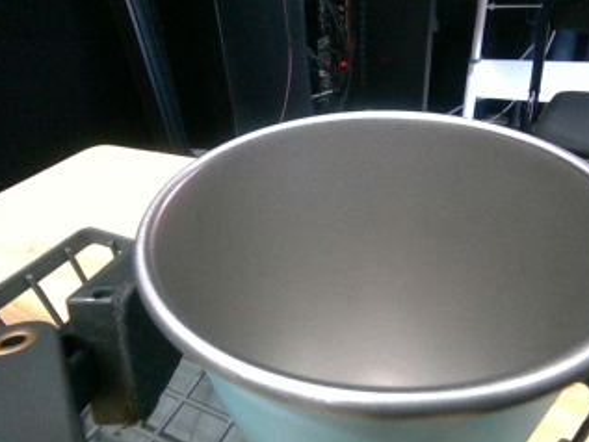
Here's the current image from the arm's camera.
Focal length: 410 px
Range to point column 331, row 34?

Its depth is about 182.1 centimetres.

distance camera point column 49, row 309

19.9 centimetres from the camera.

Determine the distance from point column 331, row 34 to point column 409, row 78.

I'd say 49.9 centimetres.

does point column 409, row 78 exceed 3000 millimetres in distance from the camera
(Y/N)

N

